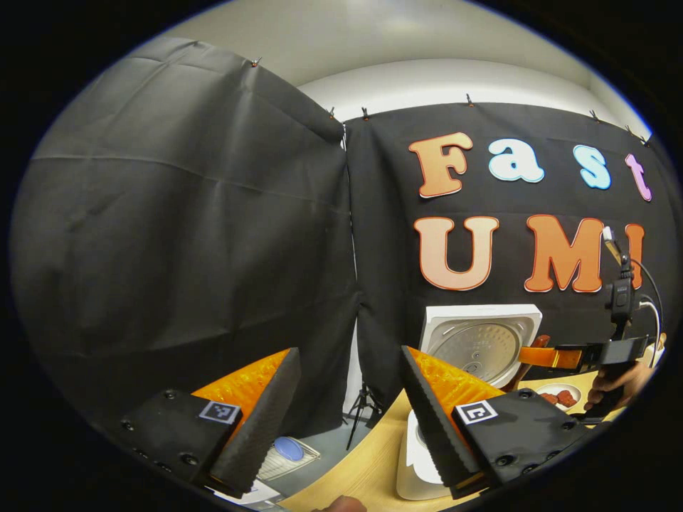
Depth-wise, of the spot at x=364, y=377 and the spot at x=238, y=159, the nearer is the spot at x=238, y=159.
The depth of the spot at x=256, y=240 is 56.0 cm.
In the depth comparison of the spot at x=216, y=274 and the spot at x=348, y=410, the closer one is the spot at x=216, y=274.
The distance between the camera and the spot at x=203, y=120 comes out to 38.1 cm.
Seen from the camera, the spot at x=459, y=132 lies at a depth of 77.7 cm.
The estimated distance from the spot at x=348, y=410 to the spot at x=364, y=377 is 41.4 cm.
